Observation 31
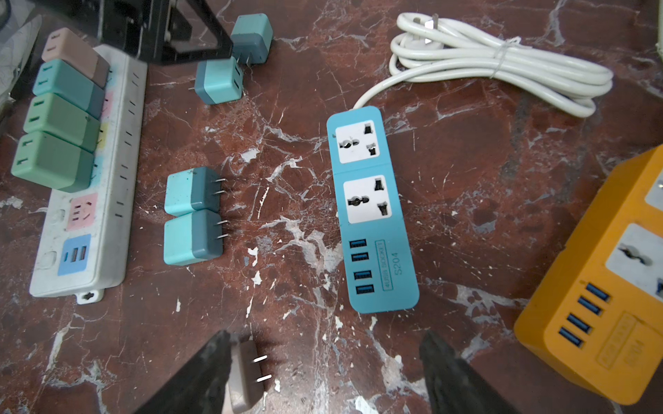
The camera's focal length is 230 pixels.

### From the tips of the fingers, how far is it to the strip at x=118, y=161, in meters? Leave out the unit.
0.300

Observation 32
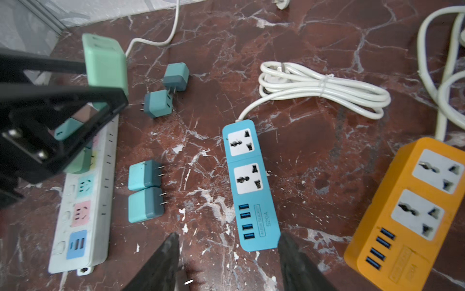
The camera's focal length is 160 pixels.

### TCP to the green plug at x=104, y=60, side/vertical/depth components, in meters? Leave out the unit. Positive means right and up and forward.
-0.093, +0.087, +0.073

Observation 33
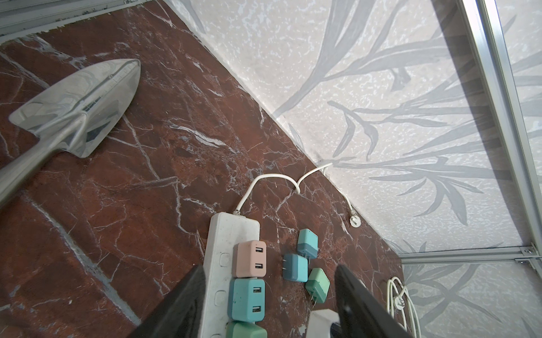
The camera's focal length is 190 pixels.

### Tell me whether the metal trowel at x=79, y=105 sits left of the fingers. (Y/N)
Y

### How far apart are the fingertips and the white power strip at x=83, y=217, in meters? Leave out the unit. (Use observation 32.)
0.291

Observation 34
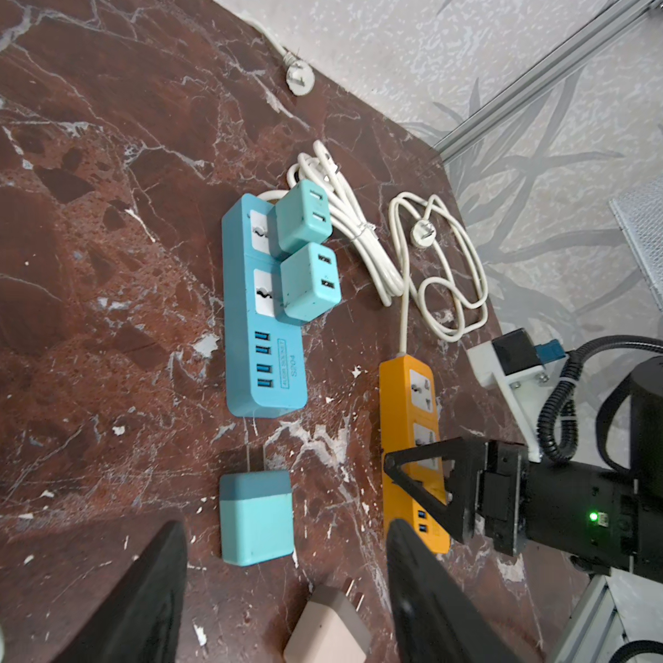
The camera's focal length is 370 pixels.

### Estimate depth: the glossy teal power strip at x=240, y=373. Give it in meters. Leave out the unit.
0.252

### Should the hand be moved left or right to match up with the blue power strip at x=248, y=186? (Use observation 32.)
right

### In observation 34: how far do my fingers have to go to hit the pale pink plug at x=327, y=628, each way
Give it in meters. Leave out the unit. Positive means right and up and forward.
+0.024, -0.165, +0.062

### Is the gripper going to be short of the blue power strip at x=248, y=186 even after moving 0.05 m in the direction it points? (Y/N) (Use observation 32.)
Y

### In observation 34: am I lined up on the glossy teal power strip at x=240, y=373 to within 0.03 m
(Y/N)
N

